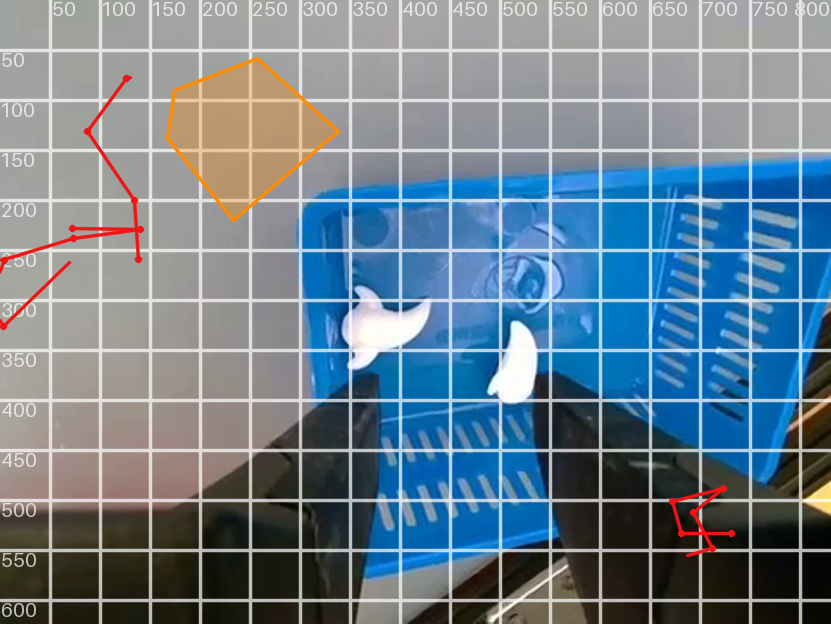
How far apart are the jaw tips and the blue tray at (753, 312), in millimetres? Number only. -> 130
